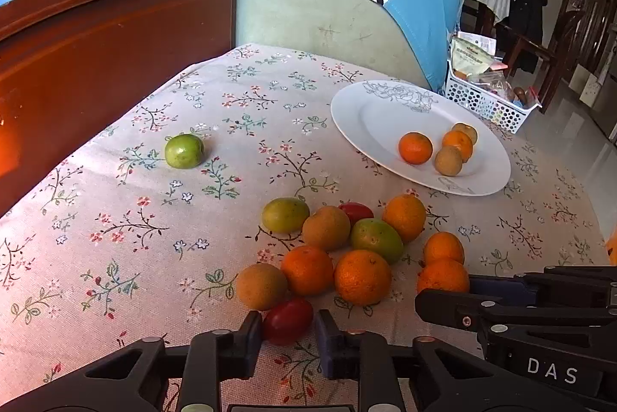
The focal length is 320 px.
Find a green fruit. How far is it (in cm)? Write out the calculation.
Pixel: (371, 234)
Edge pixels: (352, 228), (403, 249)
Size in the image = sqrt((403 - 352)**2 + (249 - 228)**2) = 55 px
Real size ~ 3.5 cm
Depth = focal length * real size / size in the image = 320 * 3.5 / 55 = 20.4 cm
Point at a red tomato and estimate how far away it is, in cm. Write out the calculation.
Pixel: (287, 321)
Edge pixels: (276, 305), (299, 339)
Size in the image = sqrt((299 - 276)**2 + (339 - 305)**2) = 41 px
Real size ~ 2.0 cm
Depth = focal length * real size / size in the image = 320 * 2.0 / 41 = 15.6 cm
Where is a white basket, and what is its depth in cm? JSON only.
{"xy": [463, 93], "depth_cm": 103.7}
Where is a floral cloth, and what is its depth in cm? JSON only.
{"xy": [123, 248], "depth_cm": 19.3}
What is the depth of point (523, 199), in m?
0.271
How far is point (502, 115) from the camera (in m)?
1.005
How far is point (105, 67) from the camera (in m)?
0.251
